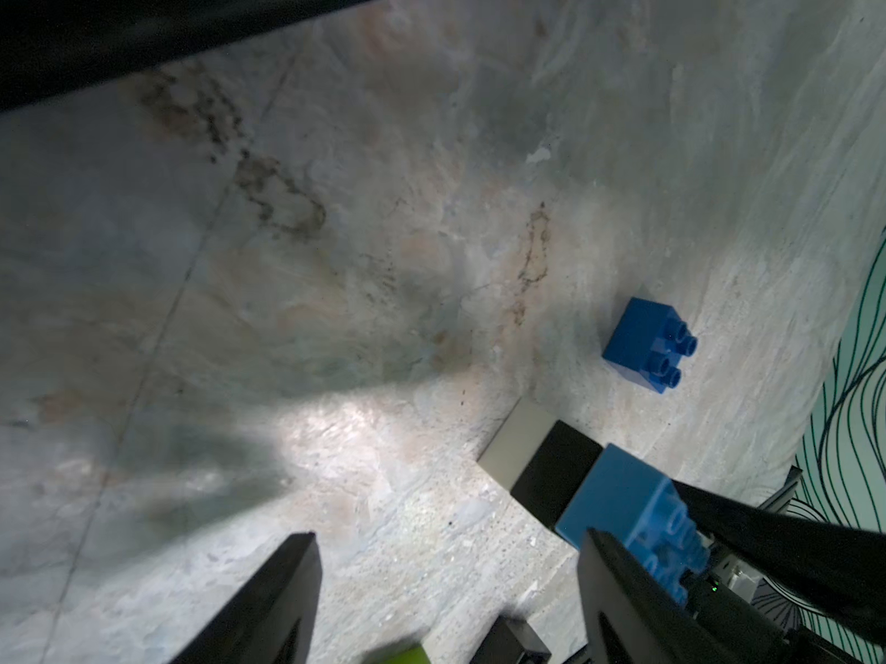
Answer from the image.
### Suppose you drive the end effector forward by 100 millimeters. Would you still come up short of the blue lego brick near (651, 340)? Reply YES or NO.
NO

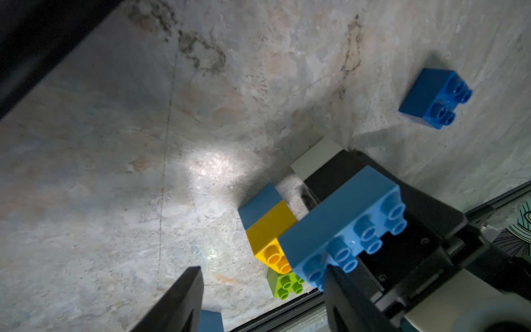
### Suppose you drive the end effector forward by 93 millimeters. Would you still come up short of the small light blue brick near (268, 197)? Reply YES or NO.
NO

